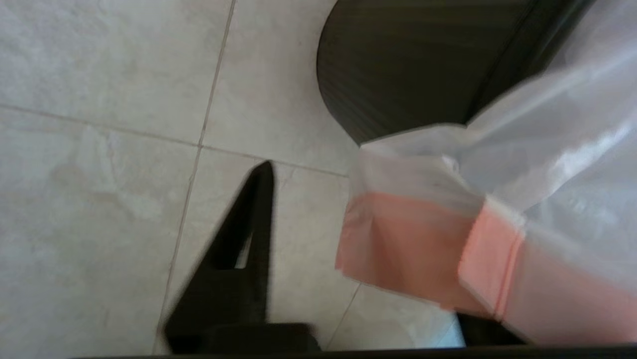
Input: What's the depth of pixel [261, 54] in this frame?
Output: 35.1 cm
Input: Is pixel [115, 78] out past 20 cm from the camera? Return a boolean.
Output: true
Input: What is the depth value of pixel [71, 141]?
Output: 33.1 cm
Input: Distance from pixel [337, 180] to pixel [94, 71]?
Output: 29.6 cm
